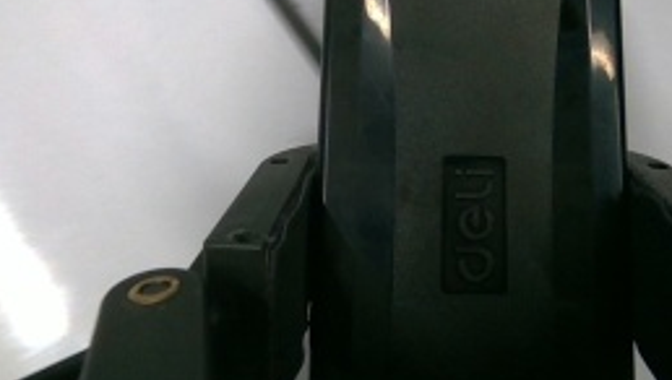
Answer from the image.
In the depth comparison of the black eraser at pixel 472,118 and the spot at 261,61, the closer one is the black eraser at pixel 472,118.
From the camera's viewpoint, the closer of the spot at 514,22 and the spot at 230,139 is the spot at 514,22.
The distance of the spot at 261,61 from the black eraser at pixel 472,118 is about 58 mm.
